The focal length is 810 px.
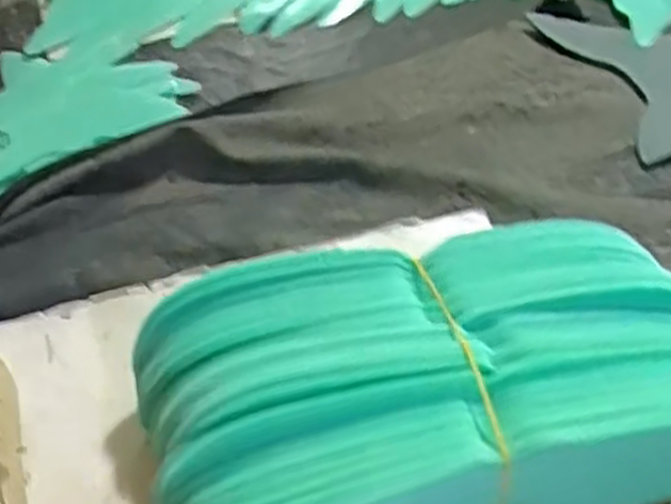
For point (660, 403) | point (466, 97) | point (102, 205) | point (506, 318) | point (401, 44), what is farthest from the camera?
point (401, 44)

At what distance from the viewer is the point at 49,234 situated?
0.45 m

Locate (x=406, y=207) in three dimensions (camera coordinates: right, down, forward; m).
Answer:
(0.040, -0.025, 0.462)

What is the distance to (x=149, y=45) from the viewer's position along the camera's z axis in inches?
23.44

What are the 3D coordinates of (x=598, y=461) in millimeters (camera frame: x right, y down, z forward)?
(92, 73, 283)

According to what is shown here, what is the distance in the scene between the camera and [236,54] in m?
0.59

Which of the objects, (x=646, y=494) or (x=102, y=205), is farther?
(x=102, y=205)

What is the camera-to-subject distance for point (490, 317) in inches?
12.63

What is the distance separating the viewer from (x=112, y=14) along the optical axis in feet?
1.96

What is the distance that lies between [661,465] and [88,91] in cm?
43.2

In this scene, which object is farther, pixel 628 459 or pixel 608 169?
pixel 608 169

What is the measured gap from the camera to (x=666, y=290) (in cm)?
33.7

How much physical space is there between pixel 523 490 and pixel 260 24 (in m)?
0.46

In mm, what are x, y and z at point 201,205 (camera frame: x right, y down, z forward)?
(-78, -27, 467)

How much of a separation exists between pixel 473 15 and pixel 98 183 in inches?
13.03

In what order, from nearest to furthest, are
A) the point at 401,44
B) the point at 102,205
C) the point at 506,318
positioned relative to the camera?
the point at 506,318, the point at 102,205, the point at 401,44

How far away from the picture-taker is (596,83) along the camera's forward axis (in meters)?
0.56

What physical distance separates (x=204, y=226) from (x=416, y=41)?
0.864 ft

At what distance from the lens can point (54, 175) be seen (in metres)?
0.46

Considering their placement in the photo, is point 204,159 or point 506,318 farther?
point 204,159

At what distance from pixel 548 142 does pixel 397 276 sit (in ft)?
0.72

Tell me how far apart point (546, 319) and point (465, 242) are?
0.05m

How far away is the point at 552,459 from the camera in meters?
0.28
